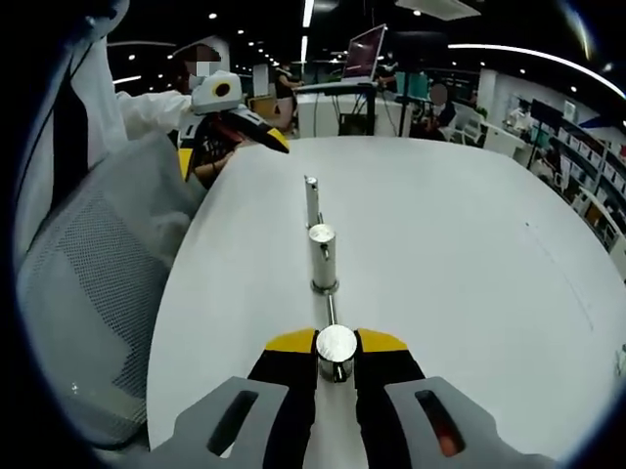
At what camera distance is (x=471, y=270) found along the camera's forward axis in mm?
196

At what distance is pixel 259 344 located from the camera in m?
0.146

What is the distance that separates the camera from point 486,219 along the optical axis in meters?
0.271

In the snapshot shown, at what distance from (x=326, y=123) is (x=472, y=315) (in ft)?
7.059

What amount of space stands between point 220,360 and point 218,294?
6.9 cm

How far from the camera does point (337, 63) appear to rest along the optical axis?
3645mm

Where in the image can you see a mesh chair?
[89, 283]

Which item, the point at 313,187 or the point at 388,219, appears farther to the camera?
the point at 388,219

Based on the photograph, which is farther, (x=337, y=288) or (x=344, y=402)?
(x=337, y=288)

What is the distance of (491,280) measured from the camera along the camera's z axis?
0.597 ft

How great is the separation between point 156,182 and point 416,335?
40.8cm

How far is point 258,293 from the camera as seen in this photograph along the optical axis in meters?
0.183

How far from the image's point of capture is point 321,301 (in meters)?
0.178

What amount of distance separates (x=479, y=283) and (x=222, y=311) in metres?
0.268

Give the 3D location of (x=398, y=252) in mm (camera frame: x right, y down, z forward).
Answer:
(81, 15, 221)

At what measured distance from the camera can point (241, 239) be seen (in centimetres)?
24.0

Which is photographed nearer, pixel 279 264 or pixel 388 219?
pixel 279 264

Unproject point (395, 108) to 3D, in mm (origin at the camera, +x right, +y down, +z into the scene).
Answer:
(696, -1302, 1694)
